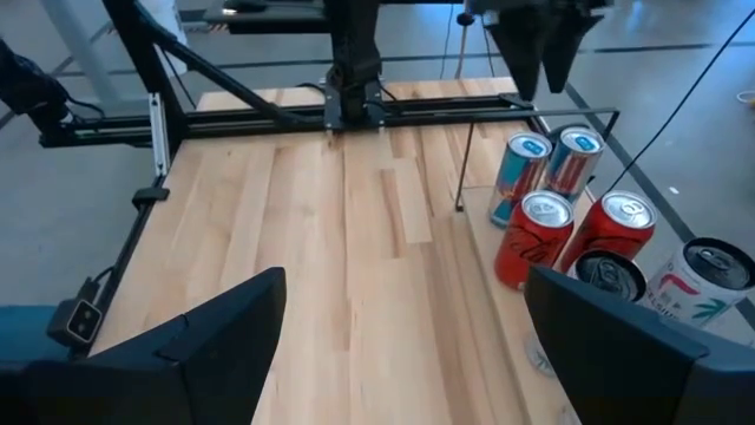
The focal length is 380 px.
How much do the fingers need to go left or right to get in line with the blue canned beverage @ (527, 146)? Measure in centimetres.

right 17.8cm

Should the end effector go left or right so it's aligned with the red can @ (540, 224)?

right

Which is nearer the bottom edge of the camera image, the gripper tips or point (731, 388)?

point (731, 388)

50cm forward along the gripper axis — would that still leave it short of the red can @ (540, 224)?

no

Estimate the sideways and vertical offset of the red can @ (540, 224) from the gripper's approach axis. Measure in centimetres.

right 16.3cm, then down 9.3cm

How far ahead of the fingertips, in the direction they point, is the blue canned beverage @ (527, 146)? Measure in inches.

around 14.6in

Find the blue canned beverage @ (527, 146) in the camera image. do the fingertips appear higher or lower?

lower

